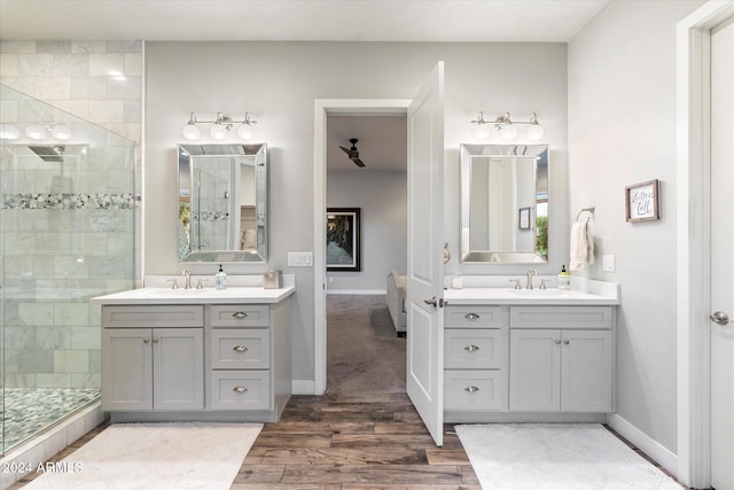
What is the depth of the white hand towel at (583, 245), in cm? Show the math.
Edge pixels: (582, 221), (581, 270)
Real span ≈ 35.5 cm
Apparent span = √((582 - 581)² + (270 - 221)²) = 49 px
Focal length ≈ 380 px
Distance = focal length × real span / apparent span = 380 × 35.5 / 49 = 275.3 cm
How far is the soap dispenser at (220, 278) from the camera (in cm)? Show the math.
Edge pixels: (221, 264), (220, 288)
Real span ≈ 19.2 cm
Apparent span = √((221 - 220)² + (288 - 264)²) = 24 px
Distance = focal length × real span / apparent span = 380 × 19.2 / 24 = 304.0 cm
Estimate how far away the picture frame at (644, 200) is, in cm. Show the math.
Edge pixels: (643, 182), (643, 221)
Real span ≈ 23.2 cm
Apparent span = 221 - 182 = 39 px
Distance = focal length × real span / apparent span = 380 × 23.2 / 39 = 226.1 cm
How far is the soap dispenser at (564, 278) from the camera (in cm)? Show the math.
Edge pixels: (564, 264), (564, 288)
Real span ≈ 18.9 cm
Apparent span = 288 - 264 = 24 px
Distance = focal length × real span / apparent span = 380 × 18.9 / 24 = 299.2 cm
